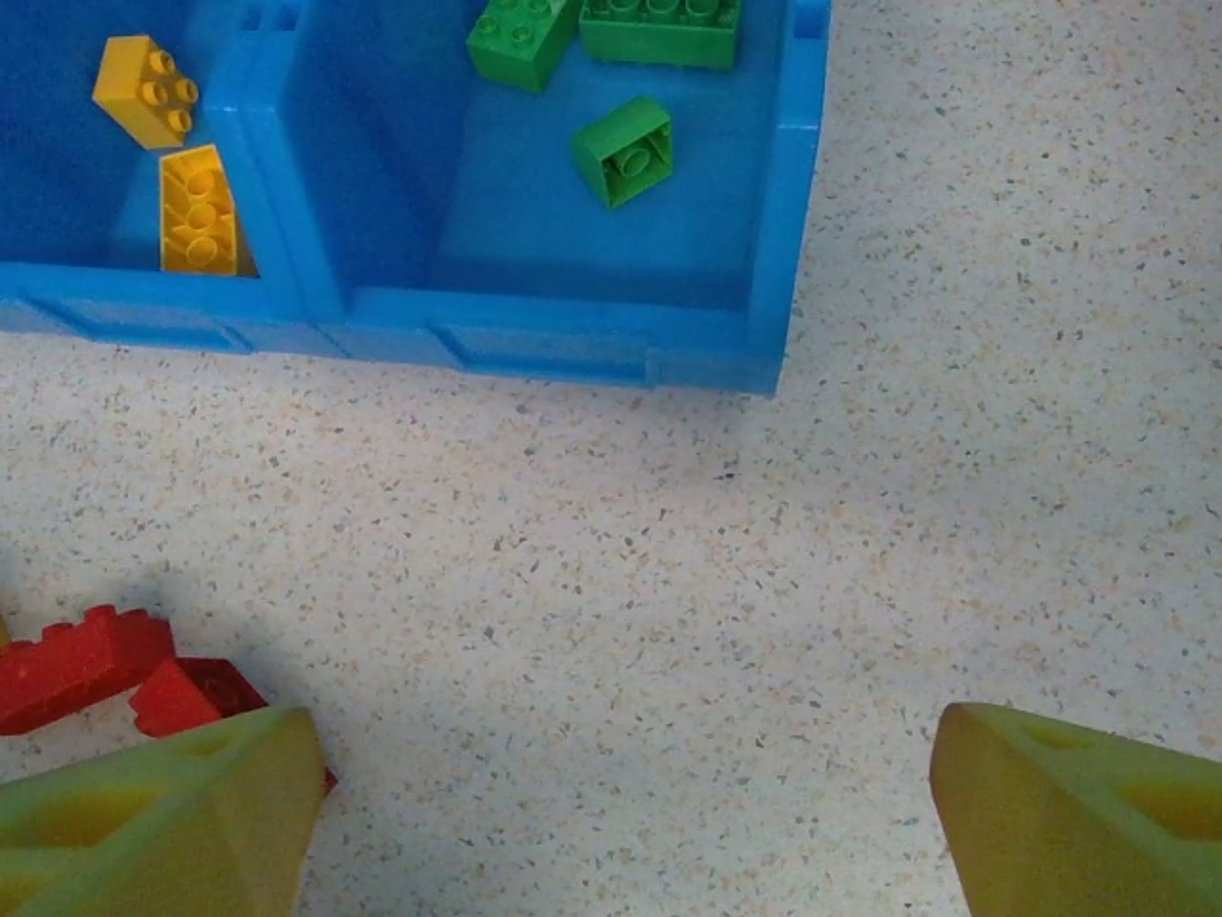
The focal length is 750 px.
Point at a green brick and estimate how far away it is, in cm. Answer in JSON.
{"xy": [690, 33], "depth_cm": 29.8}
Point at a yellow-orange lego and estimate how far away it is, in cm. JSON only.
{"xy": [142, 90], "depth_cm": 30.9}
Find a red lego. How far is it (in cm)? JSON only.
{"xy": [83, 663], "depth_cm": 24.6}
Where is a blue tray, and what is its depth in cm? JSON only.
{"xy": [426, 228], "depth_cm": 29.5}
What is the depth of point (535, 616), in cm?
26.5
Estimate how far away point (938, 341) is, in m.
0.28
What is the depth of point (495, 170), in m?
0.31
